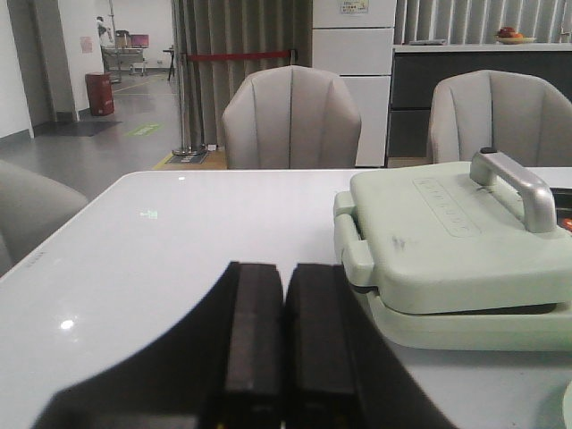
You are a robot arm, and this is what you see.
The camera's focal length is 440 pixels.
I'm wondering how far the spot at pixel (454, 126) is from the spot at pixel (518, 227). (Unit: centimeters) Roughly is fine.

It's about 102 cm.

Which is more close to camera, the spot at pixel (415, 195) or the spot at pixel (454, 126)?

The closer one is the spot at pixel (415, 195).

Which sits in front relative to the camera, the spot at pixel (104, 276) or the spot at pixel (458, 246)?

That would be the spot at pixel (458, 246).

